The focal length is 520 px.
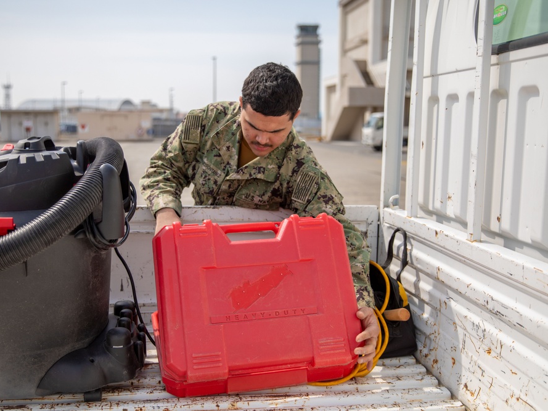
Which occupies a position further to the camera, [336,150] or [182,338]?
[336,150]

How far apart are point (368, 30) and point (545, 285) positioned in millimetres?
32974

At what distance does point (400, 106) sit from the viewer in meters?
2.51

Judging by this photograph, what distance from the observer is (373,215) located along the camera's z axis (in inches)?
101

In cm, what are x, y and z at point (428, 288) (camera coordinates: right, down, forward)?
(63, 34, 212)

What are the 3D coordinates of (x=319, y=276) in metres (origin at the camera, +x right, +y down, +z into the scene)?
(0.16, 0.25, 1.81)

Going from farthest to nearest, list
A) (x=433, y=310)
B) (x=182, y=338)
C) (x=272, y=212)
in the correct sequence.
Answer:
1. (x=272, y=212)
2. (x=433, y=310)
3. (x=182, y=338)

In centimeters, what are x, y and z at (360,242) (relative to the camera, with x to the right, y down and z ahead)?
(35, 15, 213)

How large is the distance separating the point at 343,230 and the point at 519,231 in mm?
582

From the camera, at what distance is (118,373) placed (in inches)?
68.5

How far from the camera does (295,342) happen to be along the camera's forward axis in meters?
1.75

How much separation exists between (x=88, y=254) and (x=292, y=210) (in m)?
1.03

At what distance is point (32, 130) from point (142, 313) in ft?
88.7

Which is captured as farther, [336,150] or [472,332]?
[336,150]

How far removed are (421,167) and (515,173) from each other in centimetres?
61

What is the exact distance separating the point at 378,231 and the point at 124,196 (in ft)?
4.15

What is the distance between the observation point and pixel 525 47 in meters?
1.65

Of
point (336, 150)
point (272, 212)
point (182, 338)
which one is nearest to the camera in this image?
point (182, 338)

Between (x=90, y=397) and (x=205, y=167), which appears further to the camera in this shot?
(x=205, y=167)

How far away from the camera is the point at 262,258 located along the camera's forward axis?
178 cm

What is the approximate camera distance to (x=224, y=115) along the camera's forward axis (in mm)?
2592

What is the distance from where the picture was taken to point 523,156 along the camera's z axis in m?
1.68

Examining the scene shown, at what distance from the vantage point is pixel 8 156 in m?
1.61
